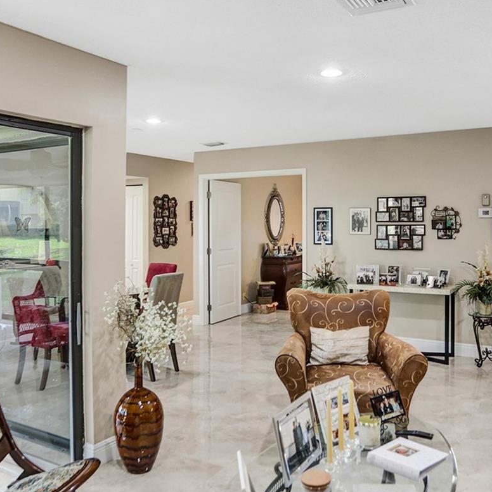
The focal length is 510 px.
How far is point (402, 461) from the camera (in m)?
2.115
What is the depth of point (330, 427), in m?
2.184
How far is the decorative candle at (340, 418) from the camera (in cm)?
225.6
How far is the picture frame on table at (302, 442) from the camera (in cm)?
207.4
